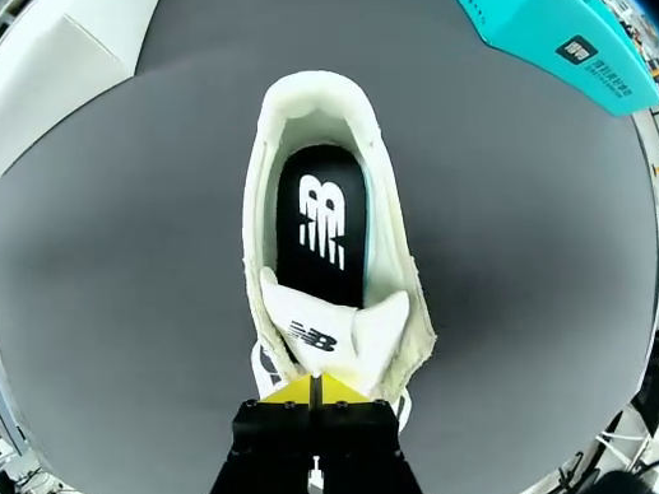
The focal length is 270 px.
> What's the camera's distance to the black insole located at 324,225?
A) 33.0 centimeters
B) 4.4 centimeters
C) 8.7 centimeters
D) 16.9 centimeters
D
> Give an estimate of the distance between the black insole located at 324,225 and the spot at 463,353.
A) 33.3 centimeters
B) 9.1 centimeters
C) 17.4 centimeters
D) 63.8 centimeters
C
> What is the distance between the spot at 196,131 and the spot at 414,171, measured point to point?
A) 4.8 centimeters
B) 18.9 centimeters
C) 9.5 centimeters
B
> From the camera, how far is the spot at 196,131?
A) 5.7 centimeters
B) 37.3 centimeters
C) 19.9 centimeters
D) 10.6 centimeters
C
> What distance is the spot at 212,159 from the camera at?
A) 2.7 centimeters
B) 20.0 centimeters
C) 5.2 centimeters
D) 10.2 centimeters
B
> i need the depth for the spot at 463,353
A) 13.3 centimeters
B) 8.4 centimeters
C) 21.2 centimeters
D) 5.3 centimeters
C
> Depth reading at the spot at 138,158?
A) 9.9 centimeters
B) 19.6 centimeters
B
